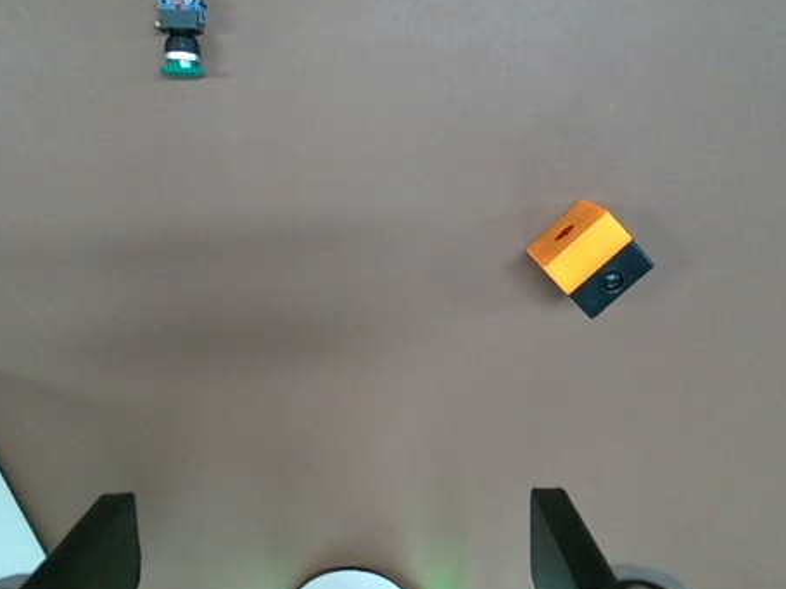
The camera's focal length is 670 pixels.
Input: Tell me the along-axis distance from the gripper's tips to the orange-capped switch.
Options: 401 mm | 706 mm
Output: 401 mm
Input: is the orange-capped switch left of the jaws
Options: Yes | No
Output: No
